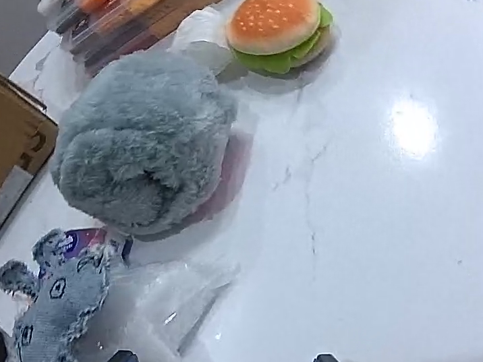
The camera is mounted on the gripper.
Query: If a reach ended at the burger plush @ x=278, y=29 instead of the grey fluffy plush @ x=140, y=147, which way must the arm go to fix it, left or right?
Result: left
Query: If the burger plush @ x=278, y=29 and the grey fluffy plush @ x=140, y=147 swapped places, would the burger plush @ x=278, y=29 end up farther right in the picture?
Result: no
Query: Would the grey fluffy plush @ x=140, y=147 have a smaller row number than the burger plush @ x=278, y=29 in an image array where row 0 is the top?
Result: no
